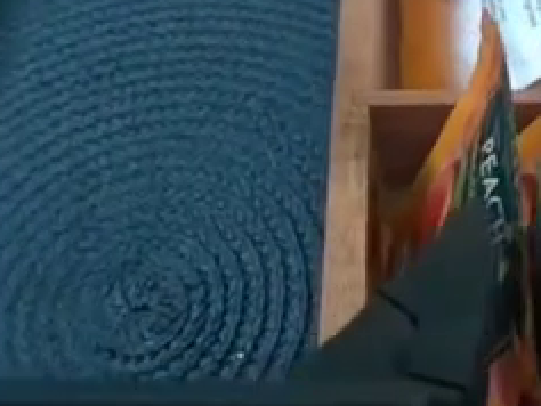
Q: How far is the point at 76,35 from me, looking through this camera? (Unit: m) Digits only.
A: 0.245
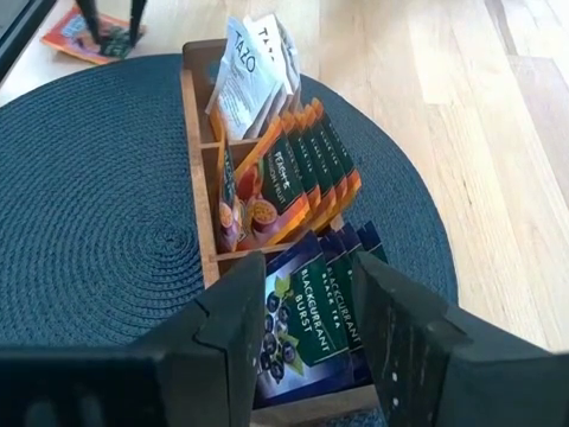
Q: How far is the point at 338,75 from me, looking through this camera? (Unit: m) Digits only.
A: 0.360
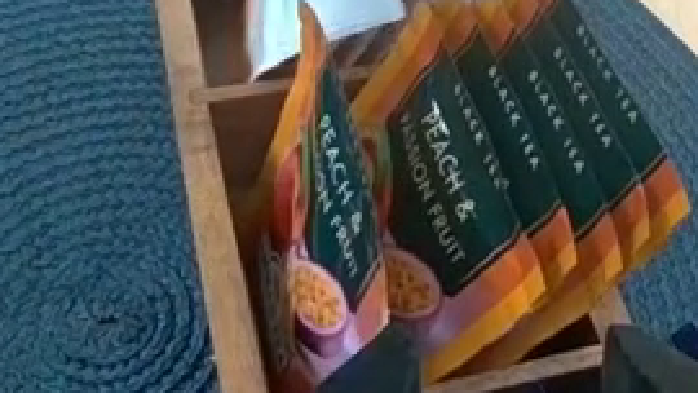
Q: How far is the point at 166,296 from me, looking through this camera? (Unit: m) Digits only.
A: 0.218
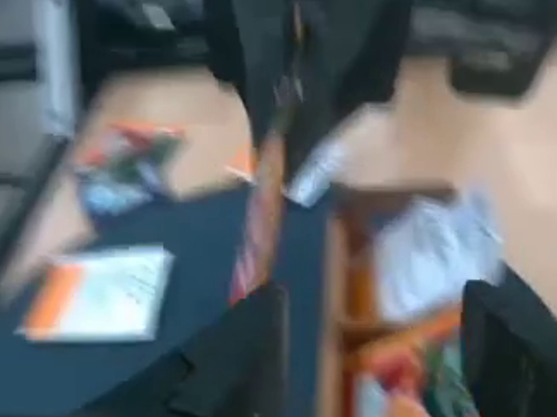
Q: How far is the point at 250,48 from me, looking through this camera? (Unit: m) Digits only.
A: 0.185
